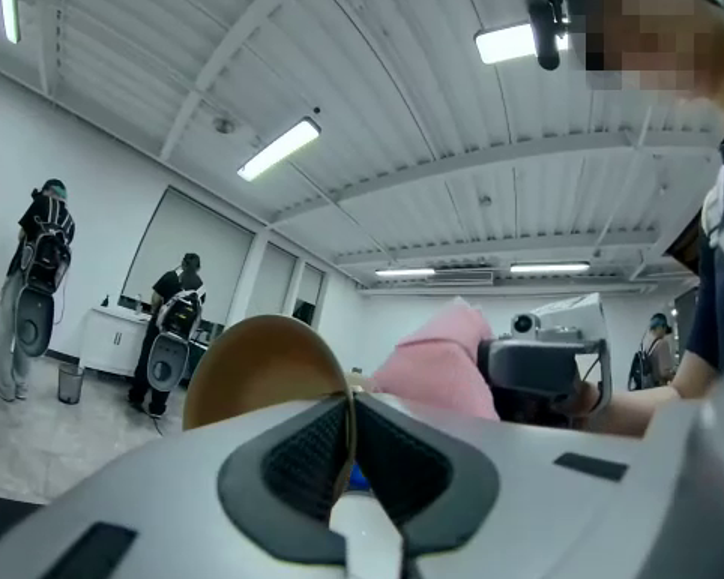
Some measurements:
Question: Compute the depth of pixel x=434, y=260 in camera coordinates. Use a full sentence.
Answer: From the lens, pixel x=434, y=260 is about 423.3 centimeters away.

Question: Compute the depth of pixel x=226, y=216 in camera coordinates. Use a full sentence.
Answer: From the lens, pixel x=226, y=216 is about 309.0 centimeters away.

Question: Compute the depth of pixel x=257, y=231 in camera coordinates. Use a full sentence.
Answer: From the lens, pixel x=257, y=231 is about 356.9 centimeters away.

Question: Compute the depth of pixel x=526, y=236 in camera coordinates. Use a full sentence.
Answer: From the lens, pixel x=526, y=236 is about 296.1 centimeters away.

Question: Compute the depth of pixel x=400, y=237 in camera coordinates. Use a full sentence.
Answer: From the lens, pixel x=400, y=237 is about 374.5 centimeters away.

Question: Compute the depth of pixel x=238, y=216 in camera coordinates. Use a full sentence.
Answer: From the lens, pixel x=238, y=216 is about 324.9 centimeters away.

